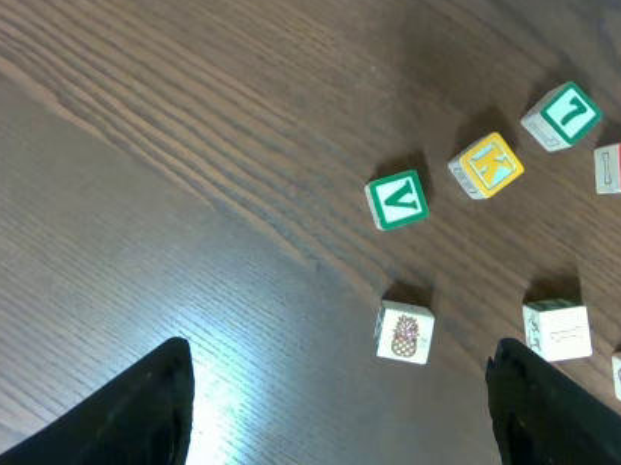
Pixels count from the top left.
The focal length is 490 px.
In image pixel coordinates, with x growing rightward, does the fish-picture cube at (564, 115) have a smaller x value than the pineapple-picture cube at (405, 320)?
No.

If the pineapple-picture cube at (405, 320) were pulled directly toward the fish-picture cube at (564, 115), would it move to the left or right in the image?
Right.

